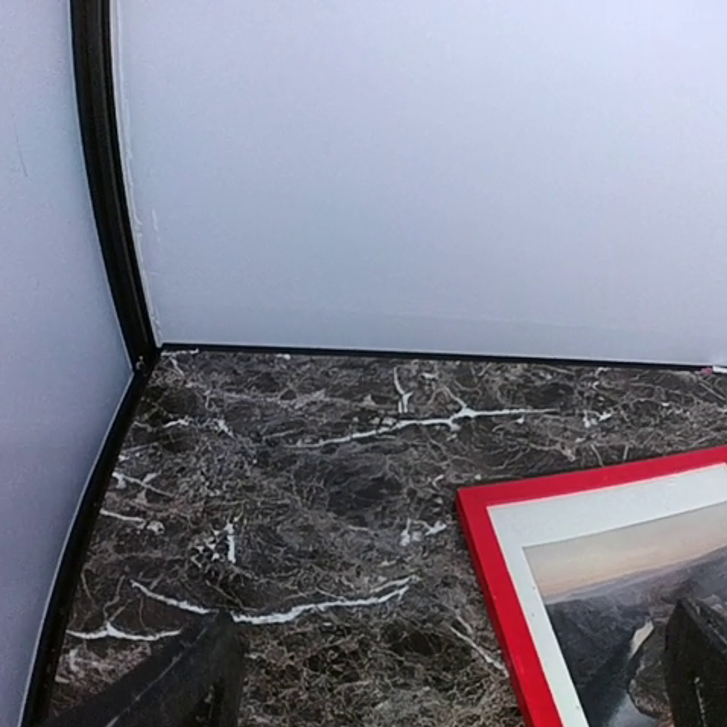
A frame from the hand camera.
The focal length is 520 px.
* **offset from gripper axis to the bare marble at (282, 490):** Left: 148 mm; down: 194 mm.
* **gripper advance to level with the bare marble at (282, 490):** 298 mm.
